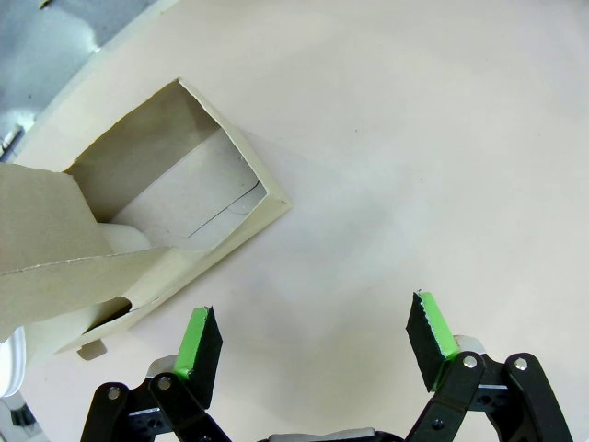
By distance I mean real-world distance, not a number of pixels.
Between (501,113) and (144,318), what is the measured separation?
338 mm

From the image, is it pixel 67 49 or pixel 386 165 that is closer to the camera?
pixel 386 165

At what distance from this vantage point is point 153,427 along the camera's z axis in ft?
0.278

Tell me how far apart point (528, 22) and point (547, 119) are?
106mm

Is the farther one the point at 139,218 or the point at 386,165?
the point at 139,218

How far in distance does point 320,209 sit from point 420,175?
0.078 meters

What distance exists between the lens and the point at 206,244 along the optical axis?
0.249 m

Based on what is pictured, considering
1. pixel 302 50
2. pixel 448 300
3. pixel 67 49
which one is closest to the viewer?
pixel 448 300

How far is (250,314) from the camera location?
242 millimetres

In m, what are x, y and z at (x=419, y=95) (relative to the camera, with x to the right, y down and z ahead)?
(0.097, -0.101, 0.234)

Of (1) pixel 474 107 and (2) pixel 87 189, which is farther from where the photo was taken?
(1) pixel 474 107

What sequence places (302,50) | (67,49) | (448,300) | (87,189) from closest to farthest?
(87,189) → (448,300) → (302,50) → (67,49)

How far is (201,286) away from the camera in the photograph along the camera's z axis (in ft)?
0.814

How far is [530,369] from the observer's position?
0.263 feet

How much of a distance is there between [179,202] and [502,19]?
336 millimetres

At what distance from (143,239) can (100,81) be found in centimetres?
17.4

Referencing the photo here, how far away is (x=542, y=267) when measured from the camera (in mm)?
213

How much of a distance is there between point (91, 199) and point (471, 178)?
0.283 metres

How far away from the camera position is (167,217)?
25.5cm

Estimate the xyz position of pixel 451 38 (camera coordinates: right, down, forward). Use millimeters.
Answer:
(134, -160, 232)

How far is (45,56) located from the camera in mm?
435

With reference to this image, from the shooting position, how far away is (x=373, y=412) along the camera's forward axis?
0.225 m

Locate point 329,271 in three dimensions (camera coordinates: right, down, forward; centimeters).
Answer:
(2.5, 3.2, 23.6)
